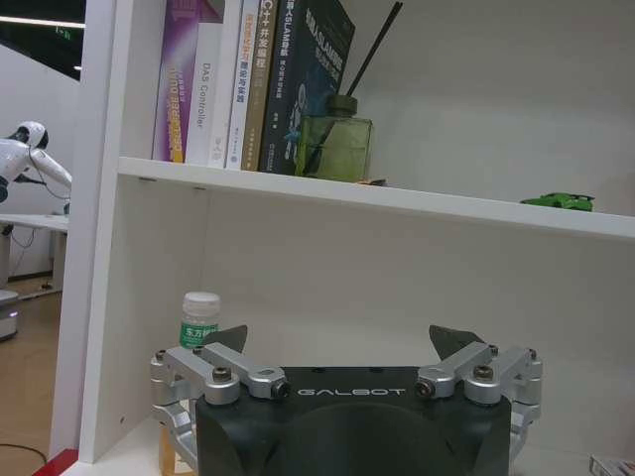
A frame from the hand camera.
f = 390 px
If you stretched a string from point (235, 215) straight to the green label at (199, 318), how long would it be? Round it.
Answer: 0.25 metres
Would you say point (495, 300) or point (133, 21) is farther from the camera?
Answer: point (495, 300)
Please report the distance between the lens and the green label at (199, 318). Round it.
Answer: 0.43 metres
